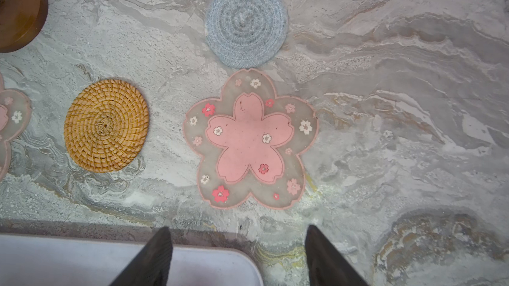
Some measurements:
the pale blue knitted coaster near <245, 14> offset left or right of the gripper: right: 0.4 in
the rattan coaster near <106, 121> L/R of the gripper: left
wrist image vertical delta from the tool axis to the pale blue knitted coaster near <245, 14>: up: 3.5 in
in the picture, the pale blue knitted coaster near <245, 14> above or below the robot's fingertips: above
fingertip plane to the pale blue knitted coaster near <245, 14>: 8.8 in
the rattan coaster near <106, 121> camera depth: 9.7 in
